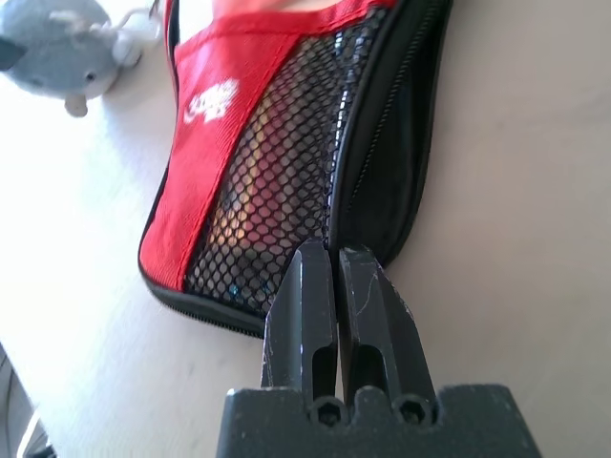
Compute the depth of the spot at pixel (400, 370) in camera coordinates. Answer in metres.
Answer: 0.074
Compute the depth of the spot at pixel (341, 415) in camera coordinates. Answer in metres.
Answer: 0.061
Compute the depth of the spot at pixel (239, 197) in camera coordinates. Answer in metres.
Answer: 0.126
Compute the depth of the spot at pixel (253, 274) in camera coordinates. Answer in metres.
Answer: 0.121
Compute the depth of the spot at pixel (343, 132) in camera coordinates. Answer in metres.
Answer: 0.117
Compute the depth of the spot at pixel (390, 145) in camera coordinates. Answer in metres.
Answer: 0.128
